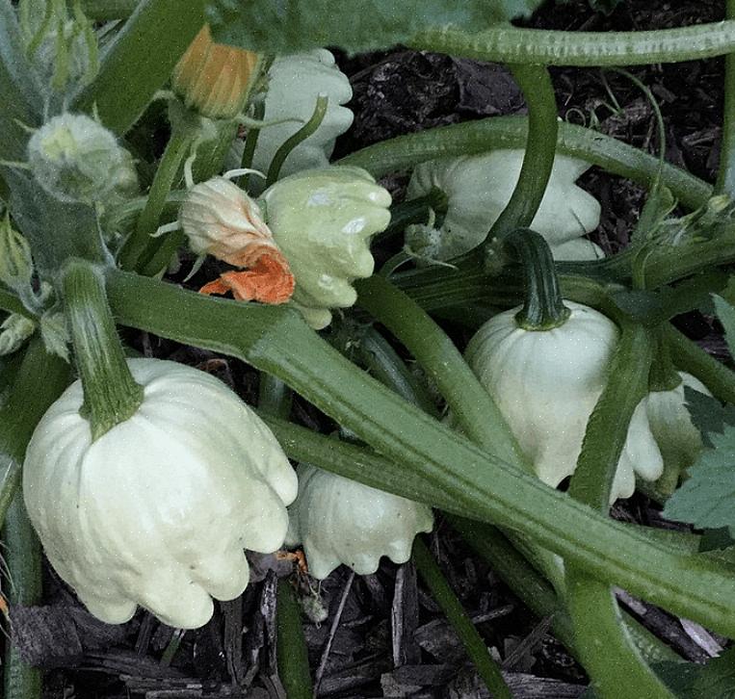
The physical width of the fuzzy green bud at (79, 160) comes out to 0.035 meters.
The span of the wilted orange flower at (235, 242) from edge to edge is 0.042 meters.
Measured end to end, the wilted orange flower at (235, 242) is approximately 0.065 meters.
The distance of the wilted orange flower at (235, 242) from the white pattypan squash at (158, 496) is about 0.118 meters.
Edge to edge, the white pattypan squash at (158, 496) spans 0.119 meters.
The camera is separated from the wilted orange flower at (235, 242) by 0.683 meters.
